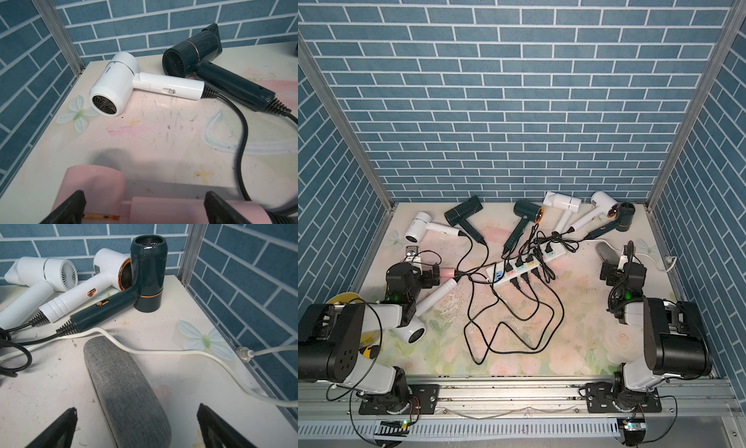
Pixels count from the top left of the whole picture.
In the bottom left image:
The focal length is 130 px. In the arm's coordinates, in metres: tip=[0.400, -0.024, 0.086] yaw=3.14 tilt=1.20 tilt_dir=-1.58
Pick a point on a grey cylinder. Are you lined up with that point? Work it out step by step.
Grey cylinder: at (118, 371)
Going straight down, the gripper lands at: (133, 423)
Gap right in the image ≈ -0.020 m
Gap up in the image ≈ 0.053 m
Image right, in the arm's axes = (cos(yaw), sin(yaw)) = (cos(3.14), sin(3.14)) = (-1.000, 0.002)
Image up, in the arm's axes = (-sin(yaw), cos(yaw)) = (-0.002, -1.000)
Move = gap right × image right + gap up × image up = -0.020 × (-1.000, 0.002) + 0.053 × (-0.002, -1.000) = (0.020, -0.053) m
New position = tip + move = (0.400, -0.024) + (0.020, -0.053) = (0.420, -0.077) m
Length of the move = √(0.020² + (-0.053)²) = 0.057 m
Lined up (within 0.02 m)? 0.057 ≥ 0.02, so no
